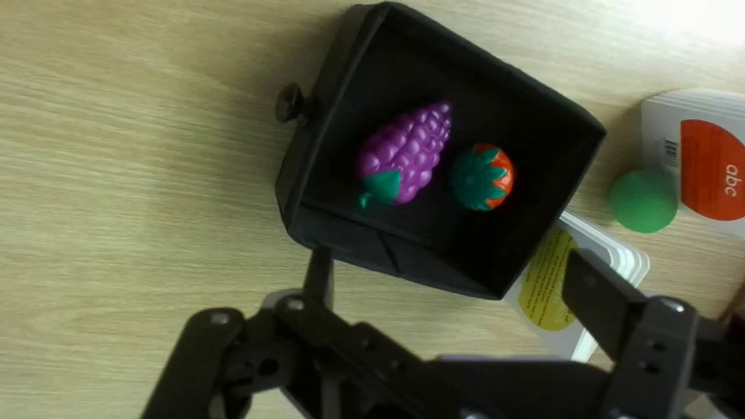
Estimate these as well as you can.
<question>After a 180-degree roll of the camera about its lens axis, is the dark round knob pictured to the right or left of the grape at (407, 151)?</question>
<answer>Right.</answer>
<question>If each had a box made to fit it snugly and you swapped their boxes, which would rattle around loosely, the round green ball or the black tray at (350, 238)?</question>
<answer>The round green ball.</answer>
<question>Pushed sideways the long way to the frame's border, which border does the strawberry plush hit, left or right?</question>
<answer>Left.</answer>
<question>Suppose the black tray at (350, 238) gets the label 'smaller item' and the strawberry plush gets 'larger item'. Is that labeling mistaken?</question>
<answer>Yes.</answer>
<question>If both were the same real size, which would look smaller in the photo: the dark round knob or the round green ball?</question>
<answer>The round green ball.</answer>
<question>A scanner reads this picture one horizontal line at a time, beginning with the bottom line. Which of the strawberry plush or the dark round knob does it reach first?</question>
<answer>The strawberry plush.</answer>
